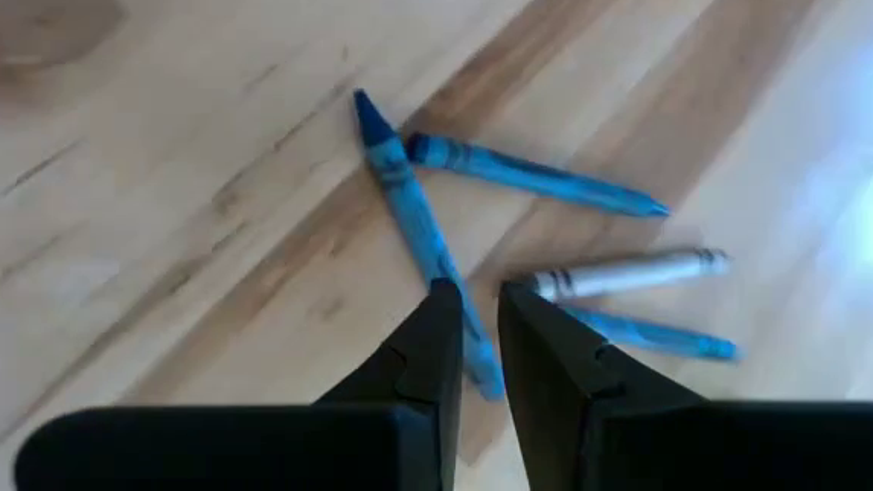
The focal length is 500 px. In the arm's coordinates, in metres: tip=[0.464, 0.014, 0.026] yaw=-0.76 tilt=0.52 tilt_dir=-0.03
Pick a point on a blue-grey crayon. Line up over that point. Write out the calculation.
Blue-grey crayon: pixel (409, 206)
Where the gripper would land: (433, 280)
Offset right in the picture ~ -0.009 m
Offset up in the picture ~ 0.021 m
Picture right, in the arm's axes = (cos(yaw), sin(yaw)) = (cos(-0.76), sin(-0.76)) = (0.725, -0.689)
Picture up, in the arm's axes = (-sin(yaw), cos(yaw)) = (0.689, 0.725)
Move = offset right * picture right + offset up * picture up = -0.009 * (0.725, -0.689) + 0.021 * (0.689, 0.725) = (0.008, 0.021) m
Goal = tip + move = (0.464, 0.014) + (0.008, 0.021) = (0.472, 0.035) m
Length of the move = sqrt(0.008**2 + 0.021**2) = 0.022 m
Already lined up (within 0.02 m)? 0.022 >= 0.02, so no
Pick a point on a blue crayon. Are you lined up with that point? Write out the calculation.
Blue crayon: pixel (677, 340)
Where the gripper would land: (433, 280)
Offset right in the picture ~ 0.091 m
Offset up in the picture ~ -0.026 m
Picture right, in the arm's axes = (cos(yaw), sin(yaw)) = (cos(-0.76), sin(-0.76)) = (0.725, -0.689)
Picture up, in the arm's axes = (-sin(yaw), cos(yaw)) = (0.689, 0.725)
Move = offset right * picture right + offset up * picture up = 0.091 * (0.725, -0.689) + (-0.026) * (0.689, 0.725) = (0.048, -0.082) m
Goal = tip + move = (0.464, 0.014) + (0.048, -0.082) = (0.512, -0.068) m
Length of the move = sqrt(0.048**2 + (-0.082)**2) = 0.095 m
Lined up (within 0.02 m)? 0.095 >= 0.02, so no
